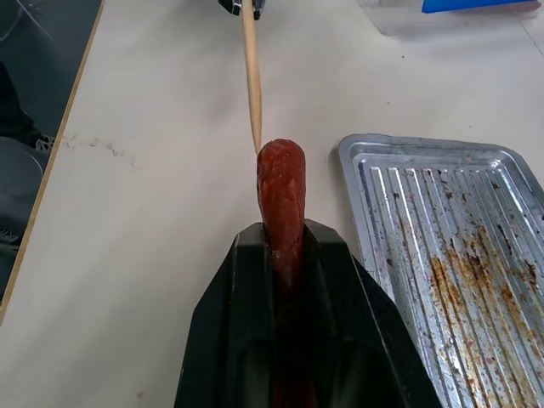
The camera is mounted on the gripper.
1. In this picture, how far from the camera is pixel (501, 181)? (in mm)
Looks like 235mm.
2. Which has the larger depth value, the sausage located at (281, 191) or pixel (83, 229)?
My answer is pixel (83, 229).
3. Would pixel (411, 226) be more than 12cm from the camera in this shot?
Yes.
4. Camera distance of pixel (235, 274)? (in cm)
Approximately 6.5cm.
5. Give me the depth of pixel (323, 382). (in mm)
The depth is 63mm.
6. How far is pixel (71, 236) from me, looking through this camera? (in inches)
Its depth is about 6.9in.
